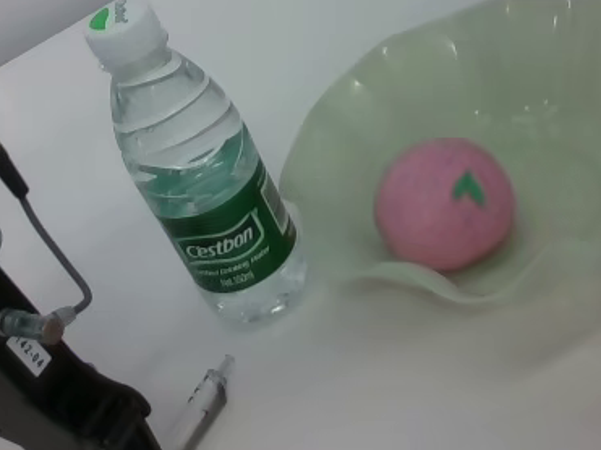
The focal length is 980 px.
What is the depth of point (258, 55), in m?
0.73
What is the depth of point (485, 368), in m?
0.44
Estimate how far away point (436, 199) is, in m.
0.46
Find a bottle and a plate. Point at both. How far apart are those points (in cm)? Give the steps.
Bottle: at (198, 182), depth ≈ 45.0 cm
Plate: at (562, 104), depth ≈ 54.1 cm
Difference across the image ≈ 19.4 cm
Depth difference = 54.1 - 45.0 = 9.1 cm
Total distance = √(difference across the image² + depth difference²) = √(19.4² + 9.1²) = 21.4 cm
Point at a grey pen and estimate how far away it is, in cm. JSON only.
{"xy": [198, 411], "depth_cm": 46.1}
